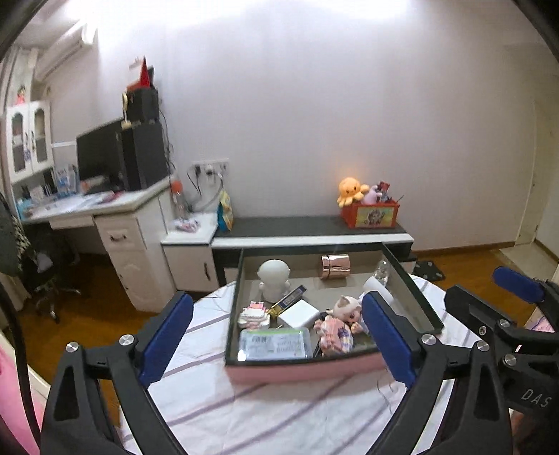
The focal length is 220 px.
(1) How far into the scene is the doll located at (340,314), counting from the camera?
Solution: around 26.3 centimeters
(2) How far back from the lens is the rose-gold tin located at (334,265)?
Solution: around 36.7 centimeters
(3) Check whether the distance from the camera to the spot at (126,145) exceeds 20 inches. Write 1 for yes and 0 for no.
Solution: 1
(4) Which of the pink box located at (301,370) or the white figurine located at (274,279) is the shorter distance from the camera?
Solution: the pink box
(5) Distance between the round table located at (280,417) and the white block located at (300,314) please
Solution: around 14.5 centimeters
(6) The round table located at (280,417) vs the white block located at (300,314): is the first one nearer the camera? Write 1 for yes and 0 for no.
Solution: 1
